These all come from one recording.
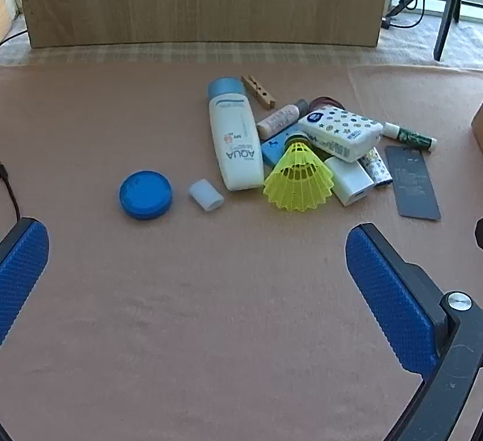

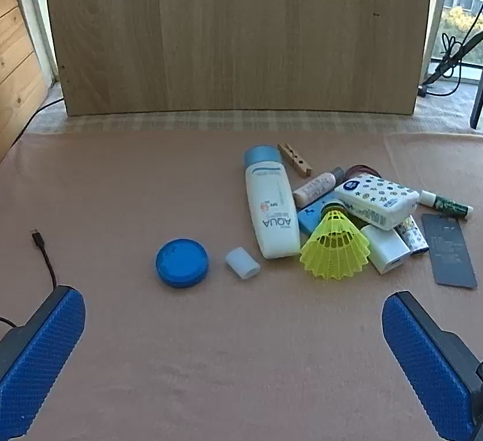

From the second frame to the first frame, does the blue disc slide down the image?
no
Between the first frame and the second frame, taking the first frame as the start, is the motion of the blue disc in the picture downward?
yes
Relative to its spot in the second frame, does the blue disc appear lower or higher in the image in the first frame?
higher
